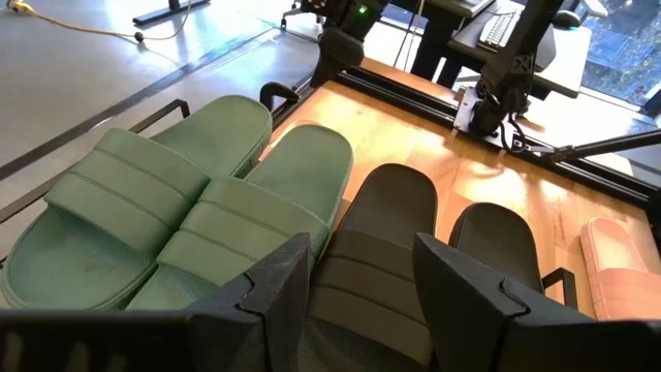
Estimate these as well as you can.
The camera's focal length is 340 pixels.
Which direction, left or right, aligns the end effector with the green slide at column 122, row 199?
left
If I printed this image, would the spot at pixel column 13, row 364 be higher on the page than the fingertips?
no
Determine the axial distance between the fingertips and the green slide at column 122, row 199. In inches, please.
3.6 inches
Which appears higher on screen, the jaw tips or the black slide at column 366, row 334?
the jaw tips
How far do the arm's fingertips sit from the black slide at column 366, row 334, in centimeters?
10.5 centimeters
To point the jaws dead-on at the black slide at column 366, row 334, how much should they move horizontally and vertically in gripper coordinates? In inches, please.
0.3 inches right and 3.5 inches down
